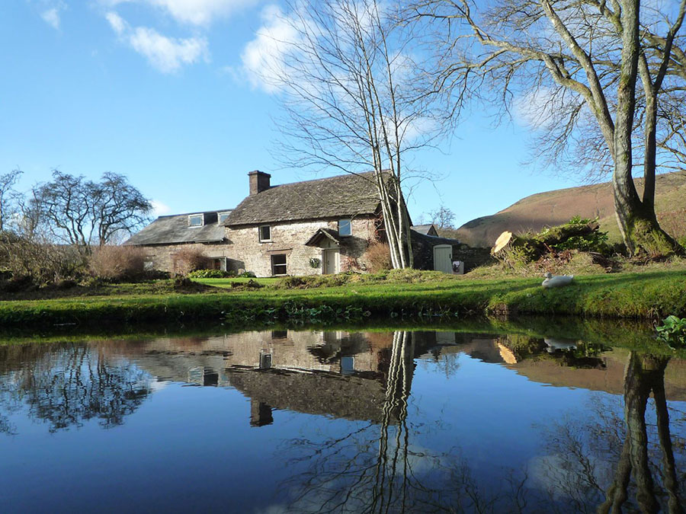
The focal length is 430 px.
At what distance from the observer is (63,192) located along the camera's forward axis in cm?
4072

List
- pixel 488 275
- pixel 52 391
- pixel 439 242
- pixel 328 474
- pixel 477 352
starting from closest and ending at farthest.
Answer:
pixel 328 474, pixel 52 391, pixel 477 352, pixel 488 275, pixel 439 242

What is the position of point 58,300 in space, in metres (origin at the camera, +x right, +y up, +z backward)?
(-8.05, -1.23, -12.19)

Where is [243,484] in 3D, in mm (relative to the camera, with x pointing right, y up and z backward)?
(-453, -1039, -1965)

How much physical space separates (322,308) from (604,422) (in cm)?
784

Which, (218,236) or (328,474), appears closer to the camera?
(328,474)

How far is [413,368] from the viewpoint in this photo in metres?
4.23

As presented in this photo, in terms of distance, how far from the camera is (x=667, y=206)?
25.8 m

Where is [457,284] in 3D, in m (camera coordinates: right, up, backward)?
(3.25, -0.78, -12.23)

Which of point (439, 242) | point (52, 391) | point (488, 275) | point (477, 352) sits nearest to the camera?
point (52, 391)

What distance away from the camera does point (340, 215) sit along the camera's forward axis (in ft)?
82.6

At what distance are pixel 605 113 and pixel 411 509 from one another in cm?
1399

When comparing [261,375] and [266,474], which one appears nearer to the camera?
[266,474]

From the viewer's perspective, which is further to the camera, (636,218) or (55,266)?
(55,266)

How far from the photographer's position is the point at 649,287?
7.09m

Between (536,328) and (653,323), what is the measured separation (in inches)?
69.7

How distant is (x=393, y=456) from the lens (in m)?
2.23

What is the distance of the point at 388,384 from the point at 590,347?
2683mm

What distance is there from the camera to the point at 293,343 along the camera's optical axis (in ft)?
20.2

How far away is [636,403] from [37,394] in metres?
4.58

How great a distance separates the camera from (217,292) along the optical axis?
16.4 meters

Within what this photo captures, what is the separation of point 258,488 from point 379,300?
823 centimetres

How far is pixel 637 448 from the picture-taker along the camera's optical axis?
218cm
